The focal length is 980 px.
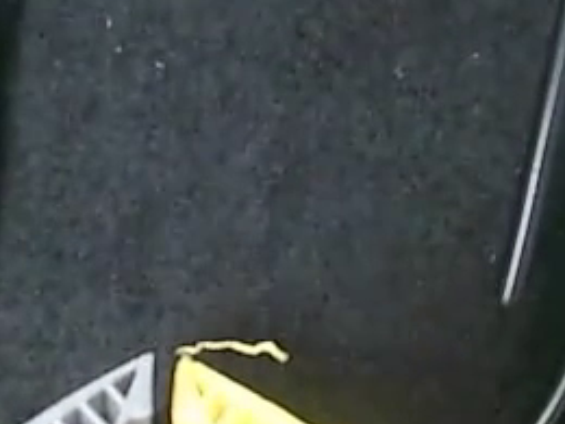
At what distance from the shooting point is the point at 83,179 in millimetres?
142

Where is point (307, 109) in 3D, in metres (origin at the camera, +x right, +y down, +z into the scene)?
(0.004, -0.015, 0.142)

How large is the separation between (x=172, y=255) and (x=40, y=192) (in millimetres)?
22

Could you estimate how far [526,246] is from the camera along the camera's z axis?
0.139m

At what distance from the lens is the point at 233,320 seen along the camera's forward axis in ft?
0.456

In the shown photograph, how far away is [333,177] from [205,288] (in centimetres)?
2.4

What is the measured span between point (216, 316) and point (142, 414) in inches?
1.10

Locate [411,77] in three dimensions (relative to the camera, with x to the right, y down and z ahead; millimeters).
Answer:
(19, -19, 143)

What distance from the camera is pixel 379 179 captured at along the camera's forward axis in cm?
14.1

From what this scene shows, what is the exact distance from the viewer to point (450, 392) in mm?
137

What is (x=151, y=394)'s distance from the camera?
0.118 metres

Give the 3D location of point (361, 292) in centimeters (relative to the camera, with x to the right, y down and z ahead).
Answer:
(1.1, 1.1, 13.9)

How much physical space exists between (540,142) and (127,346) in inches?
2.56

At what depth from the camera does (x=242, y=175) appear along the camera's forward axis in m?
0.141

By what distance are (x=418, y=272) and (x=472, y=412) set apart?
0.81 inches

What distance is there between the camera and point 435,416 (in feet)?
0.449

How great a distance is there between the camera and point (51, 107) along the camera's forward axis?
0.469 feet

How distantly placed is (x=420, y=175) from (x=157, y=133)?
38 millimetres
